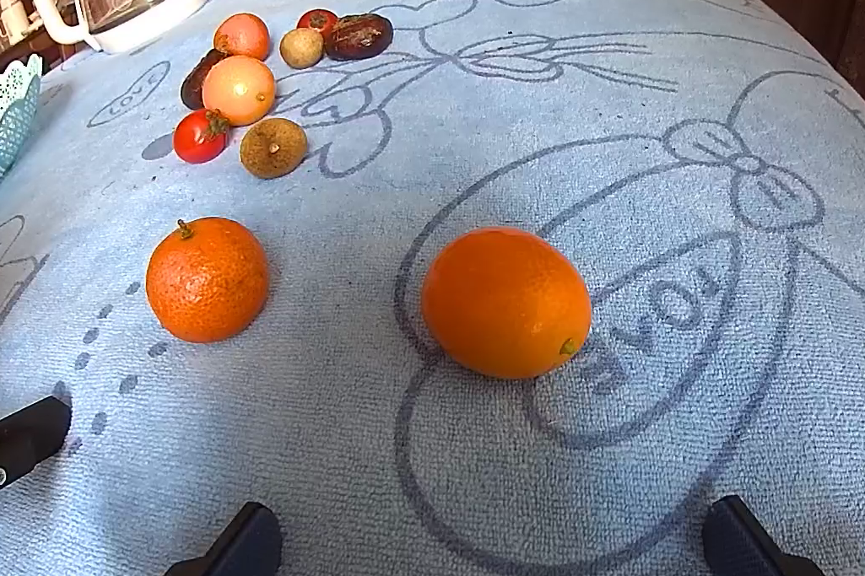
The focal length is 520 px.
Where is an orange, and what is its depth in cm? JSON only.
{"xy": [503, 301], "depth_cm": 11.4}
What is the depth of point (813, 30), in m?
0.81
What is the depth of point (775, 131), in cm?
19.8
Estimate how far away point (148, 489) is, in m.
0.11
